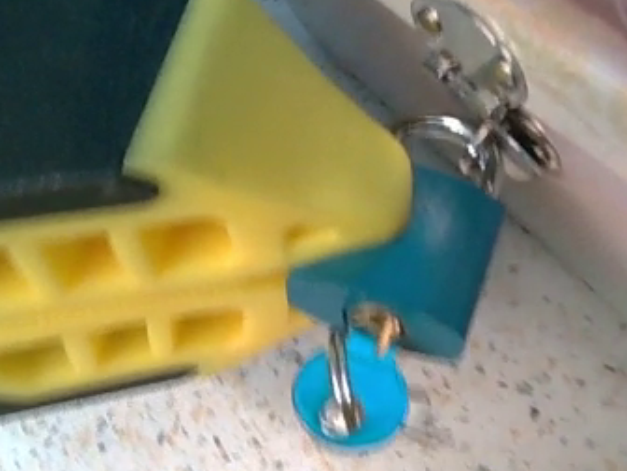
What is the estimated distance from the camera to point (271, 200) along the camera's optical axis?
0.277ft

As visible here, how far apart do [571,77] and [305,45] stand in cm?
15.8

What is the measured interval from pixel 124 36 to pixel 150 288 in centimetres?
3.0

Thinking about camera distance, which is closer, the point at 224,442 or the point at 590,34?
the point at 590,34

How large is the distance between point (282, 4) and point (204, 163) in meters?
0.180

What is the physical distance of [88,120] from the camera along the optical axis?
0.260 ft

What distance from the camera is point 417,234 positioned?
0.316ft

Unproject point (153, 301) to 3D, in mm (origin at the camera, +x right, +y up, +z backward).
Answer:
(-20, -8, -95)

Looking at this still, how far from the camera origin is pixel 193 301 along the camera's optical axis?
97 millimetres

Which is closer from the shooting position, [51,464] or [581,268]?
[581,268]

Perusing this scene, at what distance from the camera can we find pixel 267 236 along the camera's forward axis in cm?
8.9

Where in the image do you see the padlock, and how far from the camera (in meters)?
(431, 256), 0.095 meters

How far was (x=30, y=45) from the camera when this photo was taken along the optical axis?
85 mm

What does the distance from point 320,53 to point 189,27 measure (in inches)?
5.75

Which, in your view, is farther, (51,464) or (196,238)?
(51,464)

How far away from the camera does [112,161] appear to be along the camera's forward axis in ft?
0.250

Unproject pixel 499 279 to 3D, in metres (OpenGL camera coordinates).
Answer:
(0.045, -0.011, -0.172)

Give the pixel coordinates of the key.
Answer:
(349, 395)

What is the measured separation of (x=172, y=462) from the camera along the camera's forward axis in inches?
7.51
